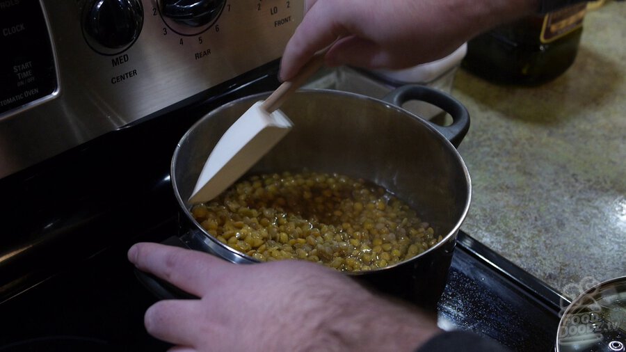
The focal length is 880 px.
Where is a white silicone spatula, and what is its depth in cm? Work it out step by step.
Location: (249, 138)
Endpoints: (193, 202), (323, 52)
Apparent size = √((323 − 193)² + (202 − 52)²) = 198 px
True size ≈ 13.7 cm
Distance = focal length × true size ÷ apparent size = 880 × 13.7 ÷ 198 = 60.9 cm
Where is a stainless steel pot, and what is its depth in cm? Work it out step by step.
Location: (361, 156)
Endpoints: (179, 142), (469, 188)
Apparent size = √((469 − 179)² + (188 − 142)²) = 294 px
True size ≈ 22.5 cm
Distance = focal length × true size ÷ apparent size = 880 × 22.5 ÷ 294 = 67.3 cm
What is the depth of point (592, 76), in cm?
88.2
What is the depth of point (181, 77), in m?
0.592
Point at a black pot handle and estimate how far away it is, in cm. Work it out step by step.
Location: (439, 102)
Endpoints: (398, 87), (469, 129)
Apparent size = √((469 − 398)² + (129 − 87)²) = 82 px
True size ≈ 6.2 cm
Distance = focal length × true size ÷ apparent size = 880 × 6.2 ÷ 82 = 66.5 cm
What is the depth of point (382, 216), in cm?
68.5
